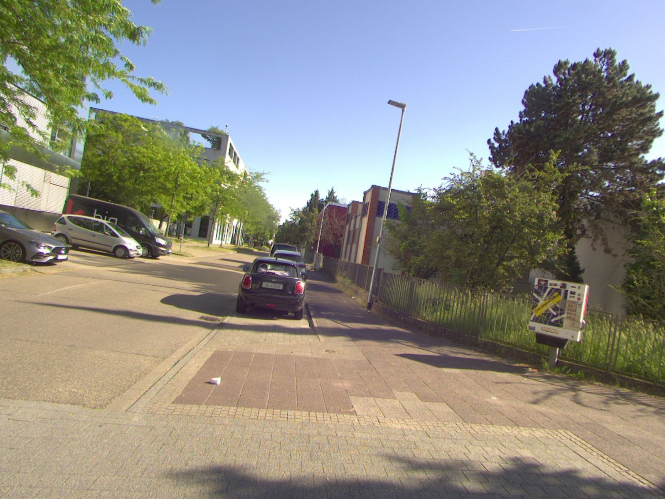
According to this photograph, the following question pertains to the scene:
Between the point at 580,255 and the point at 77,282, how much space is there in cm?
2913

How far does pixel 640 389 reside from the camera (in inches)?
271

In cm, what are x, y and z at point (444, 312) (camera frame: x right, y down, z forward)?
(305, 165, 1095)

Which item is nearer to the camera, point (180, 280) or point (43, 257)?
point (43, 257)

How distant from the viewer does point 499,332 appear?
30.3 feet

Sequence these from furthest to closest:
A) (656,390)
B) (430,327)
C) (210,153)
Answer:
1. (210,153)
2. (430,327)
3. (656,390)

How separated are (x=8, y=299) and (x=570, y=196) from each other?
24519mm

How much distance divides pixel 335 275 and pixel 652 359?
20427 mm

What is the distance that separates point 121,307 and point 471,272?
11.3 m

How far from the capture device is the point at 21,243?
1250cm

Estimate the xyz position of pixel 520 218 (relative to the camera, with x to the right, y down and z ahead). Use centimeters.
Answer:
(591, -94, 1263)

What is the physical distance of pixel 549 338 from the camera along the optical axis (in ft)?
25.2

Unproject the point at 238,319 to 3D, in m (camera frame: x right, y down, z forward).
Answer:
(-2.16, 1.58, 9.59)

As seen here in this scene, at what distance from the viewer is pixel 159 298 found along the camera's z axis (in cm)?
1064

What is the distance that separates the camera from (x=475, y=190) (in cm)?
1352

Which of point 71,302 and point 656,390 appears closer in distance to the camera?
point 656,390

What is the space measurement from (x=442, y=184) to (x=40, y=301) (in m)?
13.4

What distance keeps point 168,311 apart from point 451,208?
979cm

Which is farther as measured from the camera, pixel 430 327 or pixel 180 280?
pixel 180 280

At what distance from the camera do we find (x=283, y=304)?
32.8 feet

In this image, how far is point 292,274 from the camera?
1068 cm

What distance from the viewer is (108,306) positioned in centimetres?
866

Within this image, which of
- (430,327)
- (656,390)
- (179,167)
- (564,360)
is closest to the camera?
(656,390)
